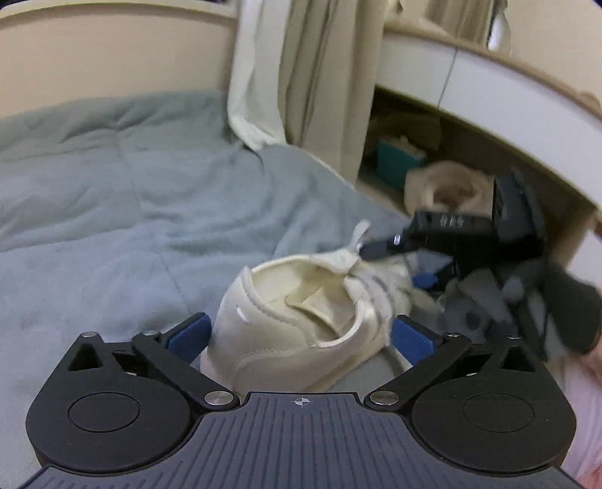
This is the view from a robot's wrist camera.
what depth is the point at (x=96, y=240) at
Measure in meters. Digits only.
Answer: 0.242
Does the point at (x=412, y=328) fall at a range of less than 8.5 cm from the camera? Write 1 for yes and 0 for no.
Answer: 0
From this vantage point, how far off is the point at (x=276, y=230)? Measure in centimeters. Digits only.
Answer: 32.9
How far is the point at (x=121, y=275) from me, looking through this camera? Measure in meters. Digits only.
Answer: 0.217
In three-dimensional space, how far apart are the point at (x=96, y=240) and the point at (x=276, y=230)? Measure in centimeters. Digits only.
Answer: 20.7
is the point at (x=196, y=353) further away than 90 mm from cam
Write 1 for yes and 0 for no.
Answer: 1
